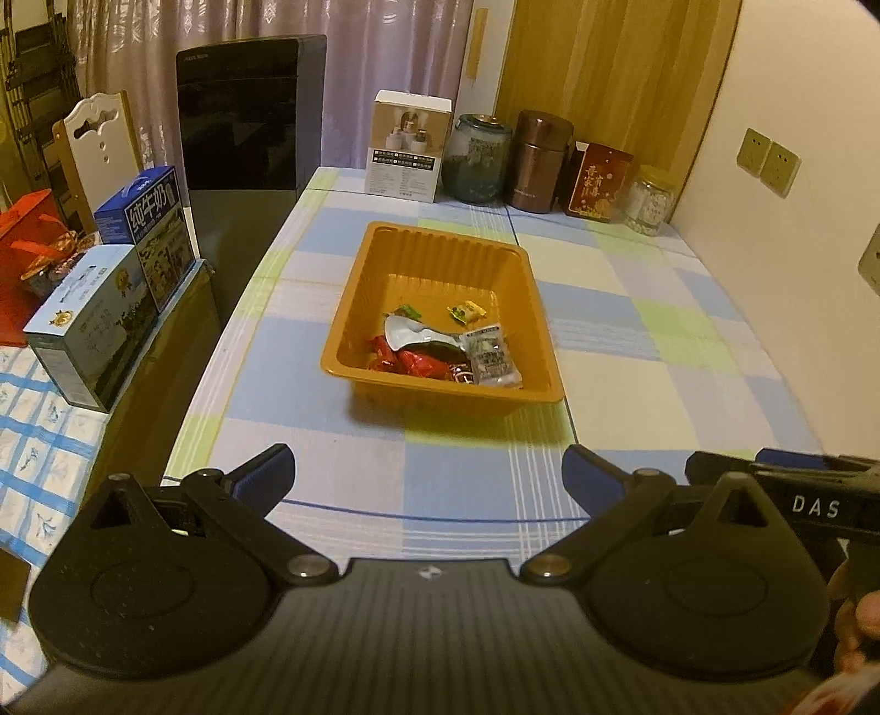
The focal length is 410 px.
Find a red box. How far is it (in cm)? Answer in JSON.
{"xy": [595, 180], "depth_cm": 73.2}
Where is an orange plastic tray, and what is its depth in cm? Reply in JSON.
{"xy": [440, 249], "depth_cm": 53.4}
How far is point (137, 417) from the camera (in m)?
0.70
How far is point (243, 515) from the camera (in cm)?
7.3
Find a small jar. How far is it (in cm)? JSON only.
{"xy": [650, 200], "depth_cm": 75.0}
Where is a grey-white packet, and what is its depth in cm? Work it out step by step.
Location: (491, 356)
Edge pixels: (471, 366), (509, 353)
Apparent size = √((509 - 471)² + (366 - 353)²) = 40 px
Physical size ≈ 4.1 cm
Depth = focal length × physical size / apparent size = 410 × 4.1 / 40 = 42.0 cm
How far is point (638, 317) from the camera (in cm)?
57.3
